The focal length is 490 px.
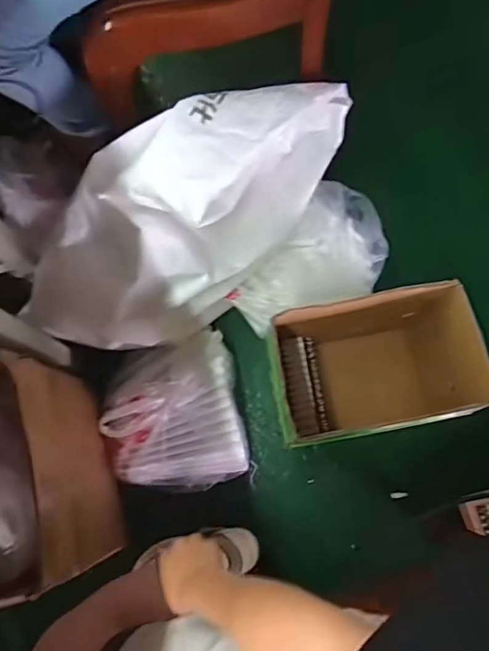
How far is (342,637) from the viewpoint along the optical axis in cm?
29.5

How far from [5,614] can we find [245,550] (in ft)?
1.535

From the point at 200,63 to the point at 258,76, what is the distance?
0.557 ft

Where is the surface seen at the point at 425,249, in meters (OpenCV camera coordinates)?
(0.427, -0.179, 1.148)

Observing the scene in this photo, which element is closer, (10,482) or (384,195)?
(10,482)

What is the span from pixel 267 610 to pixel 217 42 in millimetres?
853

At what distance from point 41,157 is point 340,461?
96.8 cm

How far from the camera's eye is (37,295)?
100.8cm

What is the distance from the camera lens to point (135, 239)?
2.704ft

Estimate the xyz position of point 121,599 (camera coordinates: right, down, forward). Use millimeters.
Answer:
(-150, 335, 596)

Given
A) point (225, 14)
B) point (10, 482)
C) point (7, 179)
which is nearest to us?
point (10, 482)

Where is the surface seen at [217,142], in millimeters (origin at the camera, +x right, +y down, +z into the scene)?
(-45, -305, 813)

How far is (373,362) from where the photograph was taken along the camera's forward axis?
41.47 inches

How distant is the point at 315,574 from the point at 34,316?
760 millimetres

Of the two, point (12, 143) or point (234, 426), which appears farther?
point (12, 143)

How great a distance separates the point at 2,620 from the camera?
90.8 centimetres

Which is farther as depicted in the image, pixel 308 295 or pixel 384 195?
pixel 384 195

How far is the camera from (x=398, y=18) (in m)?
1.093

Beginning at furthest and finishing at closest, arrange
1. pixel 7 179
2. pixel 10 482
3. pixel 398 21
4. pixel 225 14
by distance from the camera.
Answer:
pixel 398 21 > pixel 7 179 > pixel 225 14 > pixel 10 482

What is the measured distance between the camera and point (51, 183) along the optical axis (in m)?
1.099

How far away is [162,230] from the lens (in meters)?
0.843

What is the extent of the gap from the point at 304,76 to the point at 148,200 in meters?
0.462

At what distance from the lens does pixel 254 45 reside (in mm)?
1340
